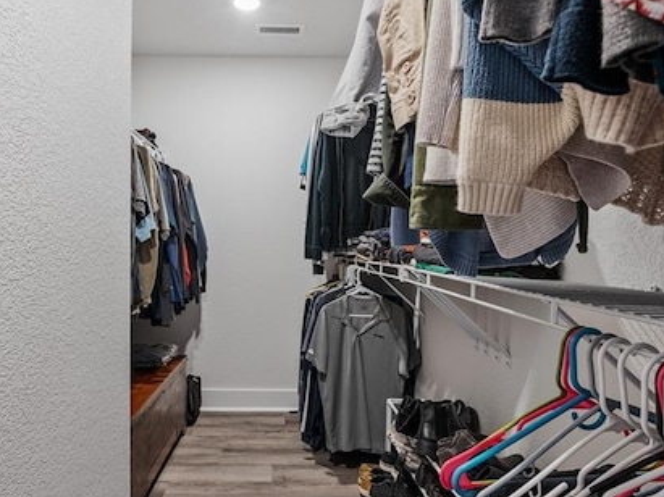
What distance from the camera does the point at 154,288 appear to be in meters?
2.31

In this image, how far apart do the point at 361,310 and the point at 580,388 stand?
173cm

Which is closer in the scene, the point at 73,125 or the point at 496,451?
the point at 496,451

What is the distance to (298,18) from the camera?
2.80 m

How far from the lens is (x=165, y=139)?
3259 mm

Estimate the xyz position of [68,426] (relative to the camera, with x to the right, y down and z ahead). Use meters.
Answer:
(-0.63, 0.43, 1.11)

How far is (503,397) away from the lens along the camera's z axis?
1.72 m

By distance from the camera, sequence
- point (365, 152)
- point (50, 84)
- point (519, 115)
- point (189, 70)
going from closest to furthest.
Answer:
point (519, 115) → point (50, 84) → point (365, 152) → point (189, 70)

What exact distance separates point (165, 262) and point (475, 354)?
58.7 inches

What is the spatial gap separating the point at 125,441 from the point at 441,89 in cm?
144

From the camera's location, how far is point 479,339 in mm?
1903

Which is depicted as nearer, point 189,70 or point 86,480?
point 86,480

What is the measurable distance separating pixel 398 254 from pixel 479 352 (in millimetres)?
488

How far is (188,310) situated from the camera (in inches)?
128

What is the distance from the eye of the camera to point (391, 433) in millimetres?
1967

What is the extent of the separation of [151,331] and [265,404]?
93 cm

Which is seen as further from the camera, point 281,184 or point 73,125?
point 281,184

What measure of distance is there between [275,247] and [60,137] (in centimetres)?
233

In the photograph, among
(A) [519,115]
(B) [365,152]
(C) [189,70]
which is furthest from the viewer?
(C) [189,70]

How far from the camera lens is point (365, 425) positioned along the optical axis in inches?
96.7

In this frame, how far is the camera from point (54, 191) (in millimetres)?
1032

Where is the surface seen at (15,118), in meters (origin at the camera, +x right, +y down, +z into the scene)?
(-0.60, -0.25, 0.86)

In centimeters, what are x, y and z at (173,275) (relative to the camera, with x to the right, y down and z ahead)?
(-82, 14, 244)
